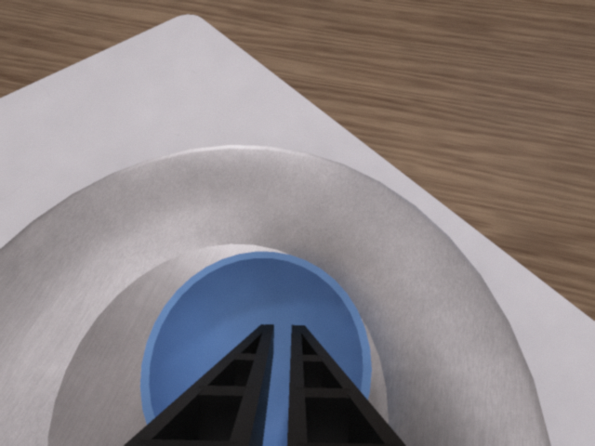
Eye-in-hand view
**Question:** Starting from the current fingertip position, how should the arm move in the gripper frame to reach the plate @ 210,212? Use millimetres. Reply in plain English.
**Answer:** 39 mm to the left, 39 mm up and 63 mm forward from the fingertips.

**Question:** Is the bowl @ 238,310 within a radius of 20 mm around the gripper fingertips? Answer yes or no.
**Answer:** no

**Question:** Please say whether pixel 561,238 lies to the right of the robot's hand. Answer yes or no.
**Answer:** yes

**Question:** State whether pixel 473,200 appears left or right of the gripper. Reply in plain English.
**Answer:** Hmm, right.

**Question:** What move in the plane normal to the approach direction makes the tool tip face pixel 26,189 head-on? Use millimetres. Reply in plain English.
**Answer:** 151 mm to the left and 51 mm up to line up with pixel 26,189.

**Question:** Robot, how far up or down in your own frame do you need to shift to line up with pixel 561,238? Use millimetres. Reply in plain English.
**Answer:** Just 25 mm up.

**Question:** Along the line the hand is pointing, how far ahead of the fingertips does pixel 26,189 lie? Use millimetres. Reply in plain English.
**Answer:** 85 mm from the fingertips.

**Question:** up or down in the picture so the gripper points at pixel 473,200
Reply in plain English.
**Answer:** Go up to aim at pixel 473,200.

